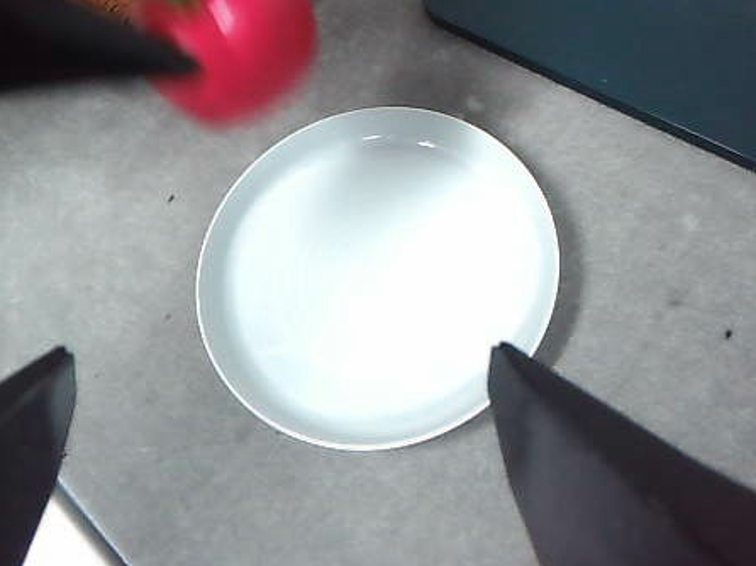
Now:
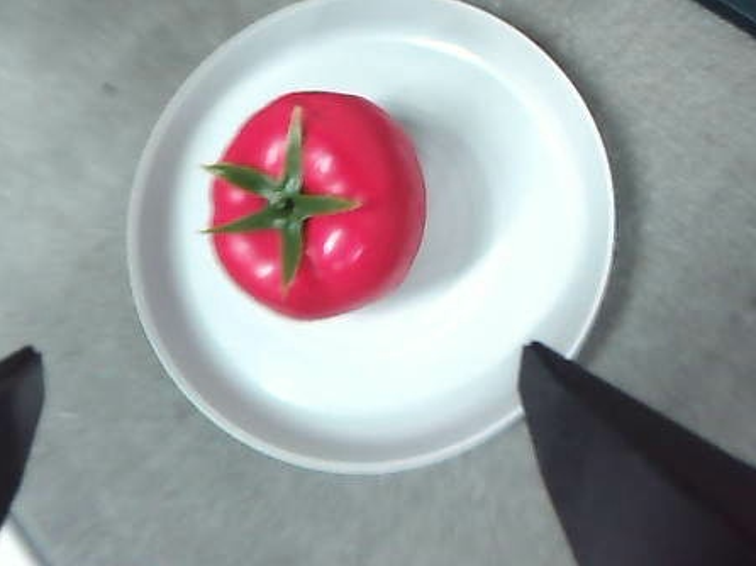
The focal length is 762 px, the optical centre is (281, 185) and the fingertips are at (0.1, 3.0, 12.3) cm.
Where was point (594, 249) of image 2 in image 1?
[547, 274]
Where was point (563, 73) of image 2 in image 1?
[513, 155]
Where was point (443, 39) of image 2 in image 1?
[419, 138]
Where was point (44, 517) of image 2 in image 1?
[129, 534]
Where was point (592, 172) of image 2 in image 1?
[540, 221]
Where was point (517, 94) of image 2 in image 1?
[479, 172]
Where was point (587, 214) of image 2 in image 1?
[540, 251]
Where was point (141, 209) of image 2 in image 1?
[204, 279]
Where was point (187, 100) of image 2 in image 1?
[235, 197]
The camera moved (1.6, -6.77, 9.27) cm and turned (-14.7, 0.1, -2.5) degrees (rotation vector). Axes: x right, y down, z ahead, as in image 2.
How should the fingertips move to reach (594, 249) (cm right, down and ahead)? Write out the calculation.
Same point in image 1: (547, 274)
Lens distortion: small
With the camera's turn undone = (547, 274) rotated by (14.7, -0.1, 2.5) degrees = (546, 89)
Shift in y = 89 - 249 = -160 px
Pixels from centre = 89 - 185 = -96 px
Depth = (focal length × move down - pixels from centre × move ahead) / shift = (762 × (-6.77) - (-96) × 9.27) / (-160) = (-5158.74 - (-889.92)) / (-160) = -4268.82 / (-160) = 26.7 cm
Right of the camera = (x - centre x) × depth / focal length = (594 - 281) × 26.7 / 762 = 11.0 cm
Down from the camera = (y - centre y) × depth / focal length = (249 - 185) × 26.7 / 762 = 2.2 cm
From the fingertips = (right, down, depth) - fingertips = (11.0, 2.2, 26.7) - (0.1, 3.0, 12.3) = (10.9, -0.8, 14.4) cm
Between the fingers? no
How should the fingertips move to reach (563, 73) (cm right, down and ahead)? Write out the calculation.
Same point in image 1: (513, 155)
Lens distortion: small
With the camera's turn undone = (513, 155) rotated by (14.7, -0.1, 2.5) degrees = (527, -36)
Shift in y = -36 - 73 = -109 px
Pixels from centre = -36 - 185 = -221 px
Depth = (focal length × move down - pixels from centre × move ahead) / shift = (762 × (-6.77) - (-221) × 9.27) / (-109) = (-5158.74 - (-2048.67)) / (-109) = -3110.07 / (-109) = 28.5 cm
Right of the camera = (x - centre x) × depth / focal length = (563 - 281) × 28.5 / 762 = 10.5 cm
Down from the camera = (y - centre y) × depth / focal length = (73 - 185) × 28.5 / 762 = -4.2 cm
From the fingertips = (right, down, depth) - fingertips = (10.5, -4.2, 28.5) - (0.1, 3.0, 12.3) = (10.4, -7.2, 16.2) cm
Between the fingers? no
